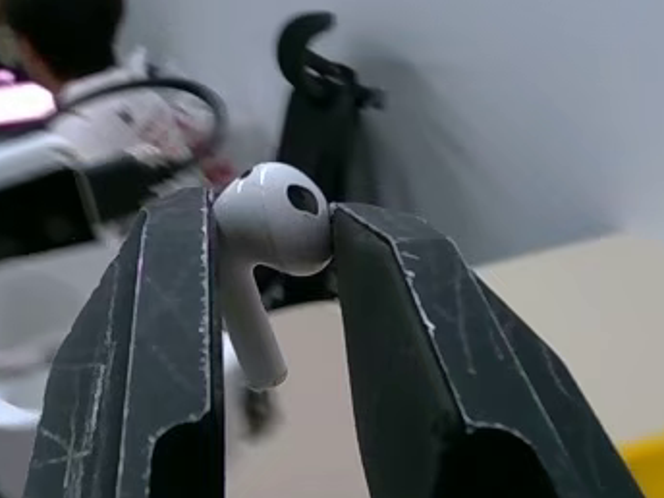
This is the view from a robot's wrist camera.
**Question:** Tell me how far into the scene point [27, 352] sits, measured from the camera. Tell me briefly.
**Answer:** Maybe 22.7 cm.

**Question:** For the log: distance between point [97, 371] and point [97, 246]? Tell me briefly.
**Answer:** approx 18.0 cm

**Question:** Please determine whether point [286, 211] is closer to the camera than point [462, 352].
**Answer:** No

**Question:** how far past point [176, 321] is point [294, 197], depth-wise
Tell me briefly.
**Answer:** 3.7 cm farther.

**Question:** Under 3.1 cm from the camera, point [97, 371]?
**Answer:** No

